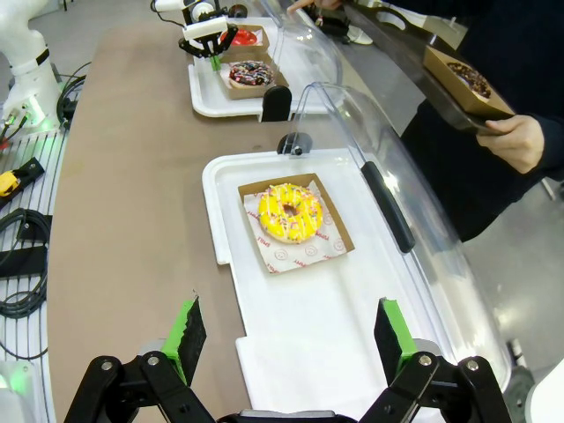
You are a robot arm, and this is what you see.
breadth of the yellow donut at pixel 291,213 = 9.2 centimeters
the yellow donut at pixel 291,213 depth estimate = 45.1 centimeters
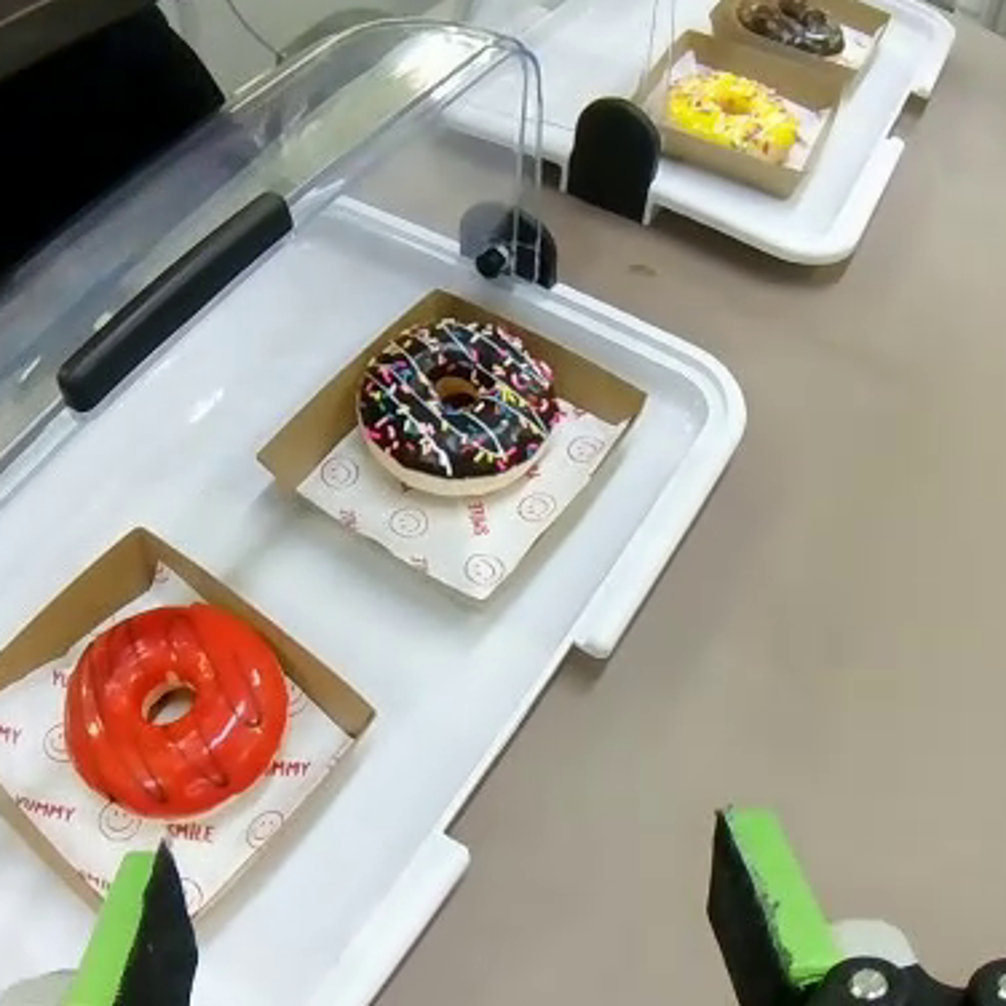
breadth of the sprinkled donut at pixel 458,408 = 9.0 centimeters
the red-glazed donut at pixel 185,766 depth estimate = 35.9 centimeters
